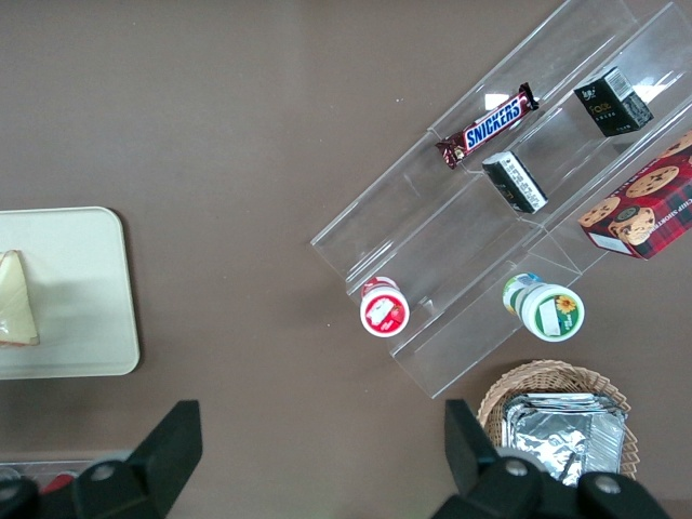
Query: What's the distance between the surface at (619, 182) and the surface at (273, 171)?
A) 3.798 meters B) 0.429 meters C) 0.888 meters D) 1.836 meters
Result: B
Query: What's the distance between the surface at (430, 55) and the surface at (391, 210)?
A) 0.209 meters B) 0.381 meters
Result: A
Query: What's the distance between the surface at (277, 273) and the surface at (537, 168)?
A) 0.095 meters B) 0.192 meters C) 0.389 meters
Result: C
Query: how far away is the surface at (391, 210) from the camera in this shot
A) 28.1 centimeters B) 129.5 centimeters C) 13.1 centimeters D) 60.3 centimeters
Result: D
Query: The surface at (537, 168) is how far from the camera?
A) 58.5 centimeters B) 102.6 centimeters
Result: A
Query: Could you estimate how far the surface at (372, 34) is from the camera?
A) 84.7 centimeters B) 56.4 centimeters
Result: B
